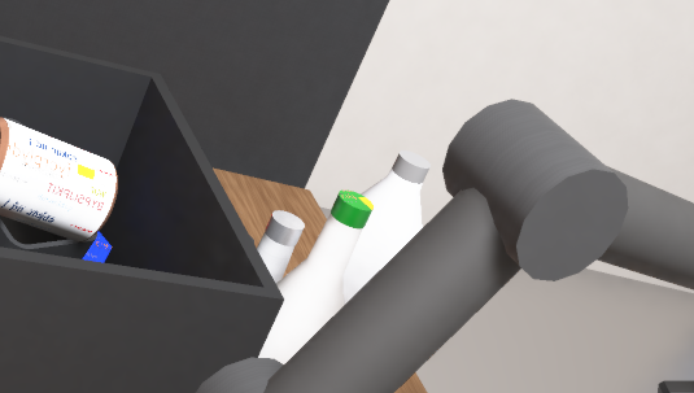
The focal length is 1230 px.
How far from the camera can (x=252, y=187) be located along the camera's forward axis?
1.662 metres

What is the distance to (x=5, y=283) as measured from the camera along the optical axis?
0.851 metres

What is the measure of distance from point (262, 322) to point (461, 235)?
0.722 ft

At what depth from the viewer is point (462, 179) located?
2.700 ft

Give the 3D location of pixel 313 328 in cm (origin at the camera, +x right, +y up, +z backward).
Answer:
(-2.7, -10.5, -97.6)

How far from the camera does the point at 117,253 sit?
4.069 feet

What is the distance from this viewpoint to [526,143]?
795 millimetres

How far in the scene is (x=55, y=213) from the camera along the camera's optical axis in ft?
3.247

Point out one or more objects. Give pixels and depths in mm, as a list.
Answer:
- can (38, 180): 970 mm

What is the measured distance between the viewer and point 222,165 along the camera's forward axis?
171.3 cm

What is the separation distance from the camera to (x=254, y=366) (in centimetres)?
85.1

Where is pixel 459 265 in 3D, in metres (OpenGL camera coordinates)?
(0.073, -0.045, -0.799)
